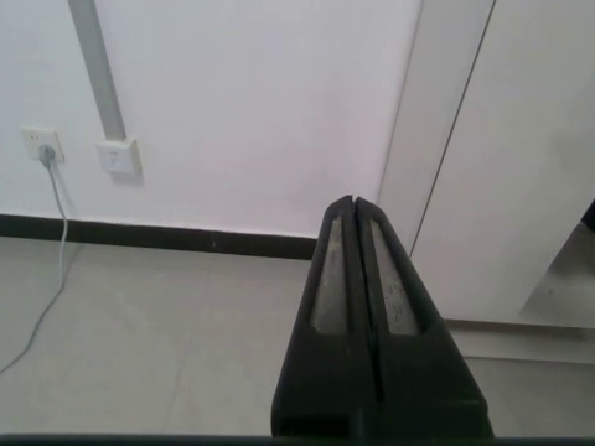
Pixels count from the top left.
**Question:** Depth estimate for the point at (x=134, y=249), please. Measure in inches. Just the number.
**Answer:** 42.9

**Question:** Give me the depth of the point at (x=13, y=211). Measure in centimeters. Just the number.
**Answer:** 105.5

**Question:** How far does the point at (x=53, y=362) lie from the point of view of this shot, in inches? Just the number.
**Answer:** 34.0

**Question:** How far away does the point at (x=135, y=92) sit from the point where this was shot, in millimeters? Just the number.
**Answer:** 855

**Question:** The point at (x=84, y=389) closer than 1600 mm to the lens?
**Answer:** Yes

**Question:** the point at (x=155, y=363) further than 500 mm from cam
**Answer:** Yes

